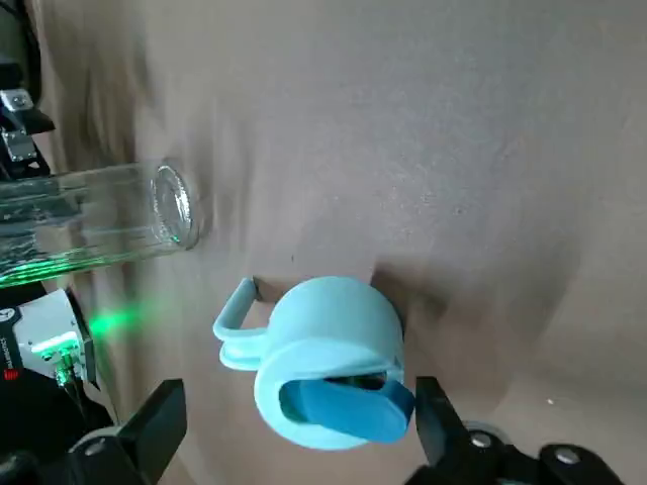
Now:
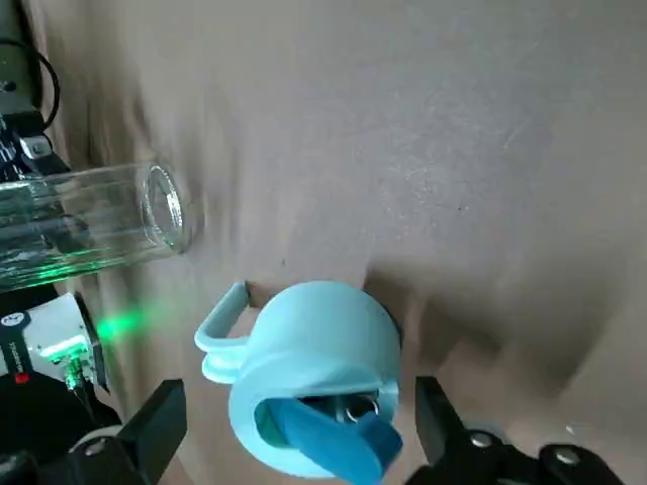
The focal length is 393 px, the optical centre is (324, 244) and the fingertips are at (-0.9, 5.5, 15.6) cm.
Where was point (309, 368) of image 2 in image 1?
[327, 354]
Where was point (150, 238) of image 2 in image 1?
[155, 235]
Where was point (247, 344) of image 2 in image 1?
[266, 333]
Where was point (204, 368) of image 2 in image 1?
[222, 357]
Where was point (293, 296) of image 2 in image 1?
[308, 290]
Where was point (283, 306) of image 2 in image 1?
[299, 299]
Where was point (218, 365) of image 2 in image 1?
[236, 354]
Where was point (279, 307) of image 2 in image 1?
[295, 300]
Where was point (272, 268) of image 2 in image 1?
[282, 264]
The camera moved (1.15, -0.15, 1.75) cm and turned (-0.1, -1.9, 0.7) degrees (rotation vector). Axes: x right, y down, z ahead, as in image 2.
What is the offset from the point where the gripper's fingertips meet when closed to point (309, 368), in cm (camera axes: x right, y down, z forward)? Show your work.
Match in image 1: (327, 354)
Lens distortion: small
Corrected for the turn = (327, 354) rotated by (0.1, 1.9, -0.7) degrees = (341, 353)
Parallax in x = 341 - 309 = 32 px
Pixels from centre = 341 - 324 = 17 px
Depth = (focal length * move right - pixels from centre * move ahead) / parallax = (393 * 1.15 - 17 * 1.75) / 32 = (451.95 - 29.75) / 32 = 422.2 / 32 = 13.2 cm
Right of the camera = (x - centre x) * depth / focal length = (309 - 324) * 13.2 / 393 = -0.5 cm
Down from the camera = (y - centre y) * depth / focal length = (368 - 244) * 13.2 / 393 = 4.2 cm
From the fingertips = (right, down, depth) - fingertips = (-0.5, 4.2, 13.2) - (-0.9, 5.5, 15.6) = (0.4, -1.3, -2.4) cm
Between the fingers? maybe
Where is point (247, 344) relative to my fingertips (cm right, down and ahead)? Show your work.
Match in image 1: (266, 333)
Lens distortion: small
Corrected for the turn = (266, 333) rotated by (0.1, 1.9, -0.7) degrees = (280, 333)
Parallax in x = 280 - 247 = 33 px
Pixels from centre = 280 - 324 = -44 px
Depth = (focal length * move right - pixels from centre * move ahead) / parallax = (393 * 1.15 - (-44) * 1.75) / 33 = (451.95 - (-77)) / 33 = 528.95 / 33 = 16.0 cm
Right of the camera = (x - centre x) * depth / focal length = (247 - 324) * 16.0 / 393 = -3.1 cm
Down from the camera = (y - centre y) * depth / focal length = (344 - 244) * 16.0 / 393 = 4.1 cm
From the fingertips = (right, down, depth) - fingertips = (-3.1, 4.1, 16.0) - (-0.9, 5.5, 15.6) = (-2.2, -1.4, 0.4) cm
Between the fingers? maybe
